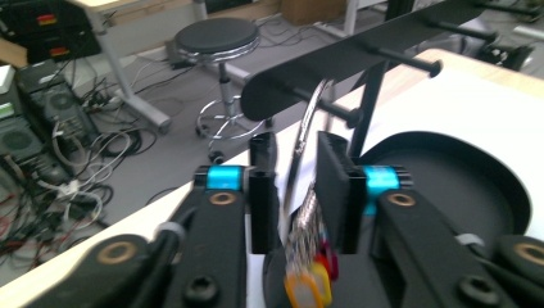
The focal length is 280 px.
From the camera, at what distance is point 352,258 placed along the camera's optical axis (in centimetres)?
25.9

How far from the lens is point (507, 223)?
0.274 meters

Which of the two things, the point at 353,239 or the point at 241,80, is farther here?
the point at 241,80

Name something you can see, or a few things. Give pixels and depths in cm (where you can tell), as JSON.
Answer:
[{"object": "rack", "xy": [358, 58], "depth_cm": 15.9}, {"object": "key ring", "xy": [306, 125]}]

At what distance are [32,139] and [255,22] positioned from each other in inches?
77.33

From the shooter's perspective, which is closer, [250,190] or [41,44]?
[250,190]

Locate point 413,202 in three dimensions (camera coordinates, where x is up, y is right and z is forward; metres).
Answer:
(-0.013, 0.037, 0.073)

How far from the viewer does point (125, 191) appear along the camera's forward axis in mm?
1144

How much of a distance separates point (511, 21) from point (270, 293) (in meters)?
2.961

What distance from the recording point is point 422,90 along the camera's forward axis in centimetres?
46.0

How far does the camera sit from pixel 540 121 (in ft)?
1.280

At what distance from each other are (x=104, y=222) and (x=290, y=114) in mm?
982

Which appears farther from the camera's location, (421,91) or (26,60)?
(26,60)

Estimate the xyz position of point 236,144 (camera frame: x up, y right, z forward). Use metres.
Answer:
(0.046, -0.166, 1.311)

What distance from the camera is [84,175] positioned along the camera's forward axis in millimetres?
1210

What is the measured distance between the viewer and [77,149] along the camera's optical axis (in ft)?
4.319

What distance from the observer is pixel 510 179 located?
28.9 cm

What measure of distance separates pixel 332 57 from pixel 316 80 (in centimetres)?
1.6
